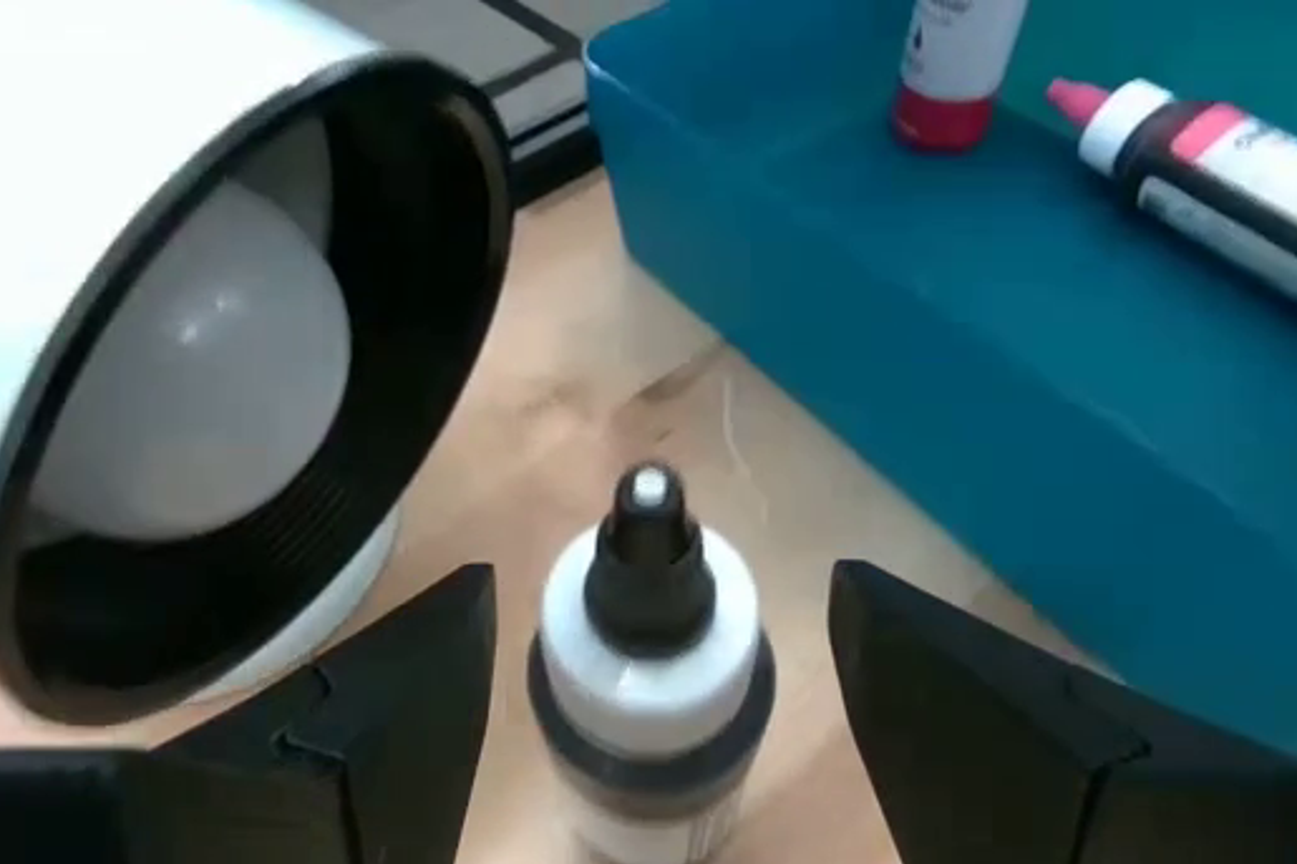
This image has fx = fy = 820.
If the robot picked up the small bottle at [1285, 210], which horizontal direction would it need to carry it to reach the black cap at [648, 583]?
A: right
B: left

B

relative to the camera, is the small bottle farther or closer than the black cap at [648, 583]?
A: farther
B: closer

A

Do you think the black cap at [648, 583] is too wide for the gripper fingers if they open to 3 cm?
A: Yes
B: No

B

which way does the small bottle move in the image to get to the black cap at [648, 583], up or down?
A: down
B: up

A

